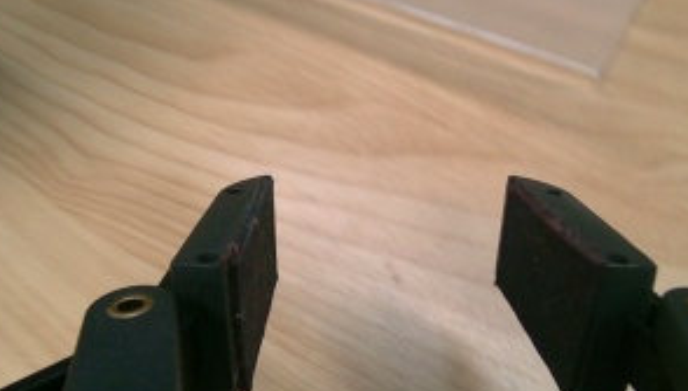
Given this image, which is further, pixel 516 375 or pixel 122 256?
pixel 122 256

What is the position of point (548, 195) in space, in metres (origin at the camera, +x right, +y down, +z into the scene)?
(0.038, 0.000, 0.094)

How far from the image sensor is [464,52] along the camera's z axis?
0.20m

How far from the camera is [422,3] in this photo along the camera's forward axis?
0.21m

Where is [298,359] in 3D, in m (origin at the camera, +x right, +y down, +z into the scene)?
(-0.012, 0.043, 0.134)

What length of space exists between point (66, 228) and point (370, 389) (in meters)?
0.11

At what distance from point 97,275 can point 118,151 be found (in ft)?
0.15

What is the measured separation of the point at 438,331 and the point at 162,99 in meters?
0.13

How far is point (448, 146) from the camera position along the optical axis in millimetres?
171

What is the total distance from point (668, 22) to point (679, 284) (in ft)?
0.38

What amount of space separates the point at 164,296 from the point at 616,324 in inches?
2.53

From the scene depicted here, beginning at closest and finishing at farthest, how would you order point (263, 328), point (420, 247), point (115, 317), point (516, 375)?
point (115, 317) → point (263, 328) → point (516, 375) → point (420, 247)

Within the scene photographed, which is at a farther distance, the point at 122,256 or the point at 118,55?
the point at 118,55

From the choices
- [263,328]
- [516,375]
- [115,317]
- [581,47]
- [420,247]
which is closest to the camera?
[115,317]

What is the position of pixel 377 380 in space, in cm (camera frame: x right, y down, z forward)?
(0.9, 4.8, 13.0)

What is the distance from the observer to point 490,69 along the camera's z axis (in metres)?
0.19

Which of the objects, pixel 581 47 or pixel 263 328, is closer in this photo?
pixel 263 328

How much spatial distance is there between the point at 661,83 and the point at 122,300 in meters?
0.19

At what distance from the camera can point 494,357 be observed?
13.2cm

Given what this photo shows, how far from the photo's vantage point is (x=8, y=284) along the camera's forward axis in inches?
5.94

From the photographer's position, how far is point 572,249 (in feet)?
0.26

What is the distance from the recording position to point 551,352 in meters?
0.09

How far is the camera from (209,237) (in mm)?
78
